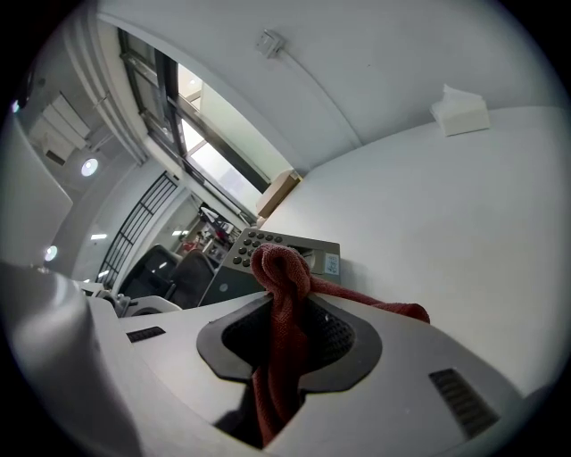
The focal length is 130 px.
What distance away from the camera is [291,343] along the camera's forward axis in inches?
3.08

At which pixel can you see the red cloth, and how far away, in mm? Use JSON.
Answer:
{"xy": [284, 267], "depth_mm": 95}

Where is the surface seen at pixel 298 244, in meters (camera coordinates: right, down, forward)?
(0.011, 0.019, 0.155)

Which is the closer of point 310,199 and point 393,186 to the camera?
point 393,186

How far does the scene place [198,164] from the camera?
2393 mm

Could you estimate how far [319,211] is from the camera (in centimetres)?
32.2

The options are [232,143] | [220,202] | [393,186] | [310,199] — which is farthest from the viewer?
[220,202]

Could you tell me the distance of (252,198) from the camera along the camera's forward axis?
2.976 meters

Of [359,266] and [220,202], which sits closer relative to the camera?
[359,266]

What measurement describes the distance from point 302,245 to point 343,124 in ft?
1.584

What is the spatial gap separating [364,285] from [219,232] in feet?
12.498

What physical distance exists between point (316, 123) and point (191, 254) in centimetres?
77.5

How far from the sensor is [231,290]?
0.120 metres

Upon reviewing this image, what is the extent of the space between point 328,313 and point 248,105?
0.775 meters

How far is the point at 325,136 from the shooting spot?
0.465 m

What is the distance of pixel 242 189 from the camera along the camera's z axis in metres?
2.846

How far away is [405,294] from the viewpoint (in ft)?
0.315

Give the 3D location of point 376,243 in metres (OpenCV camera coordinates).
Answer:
(0.114, 0.020, 0.157)
